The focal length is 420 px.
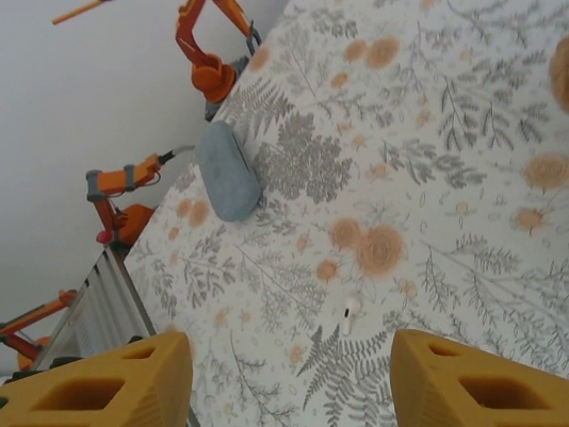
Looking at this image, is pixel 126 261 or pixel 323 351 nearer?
pixel 323 351

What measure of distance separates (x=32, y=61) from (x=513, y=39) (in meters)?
0.562

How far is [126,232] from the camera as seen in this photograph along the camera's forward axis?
0.726 m

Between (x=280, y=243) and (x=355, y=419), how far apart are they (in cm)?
18.5

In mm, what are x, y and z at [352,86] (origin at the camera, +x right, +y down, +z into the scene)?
(75, -140, 459)

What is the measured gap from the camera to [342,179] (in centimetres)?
42.3

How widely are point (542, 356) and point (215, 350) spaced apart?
1.024 feet

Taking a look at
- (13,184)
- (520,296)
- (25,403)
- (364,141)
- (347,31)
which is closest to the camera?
(25,403)

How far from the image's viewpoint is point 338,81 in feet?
1.563

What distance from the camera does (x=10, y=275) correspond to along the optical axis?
0.652 meters

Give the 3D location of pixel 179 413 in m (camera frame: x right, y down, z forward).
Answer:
(-0.022, 0.041, 0.088)

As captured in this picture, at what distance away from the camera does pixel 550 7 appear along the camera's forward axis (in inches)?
13.25

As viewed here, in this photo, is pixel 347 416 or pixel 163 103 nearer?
pixel 347 416

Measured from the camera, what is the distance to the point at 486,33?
369 mm

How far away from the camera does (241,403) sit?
1.348 feet

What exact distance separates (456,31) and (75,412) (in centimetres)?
43.3

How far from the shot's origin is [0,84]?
0.535 m

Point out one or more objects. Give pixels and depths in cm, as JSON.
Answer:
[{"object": "tiny white earbud", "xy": [350, 312], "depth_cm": 36.0}]
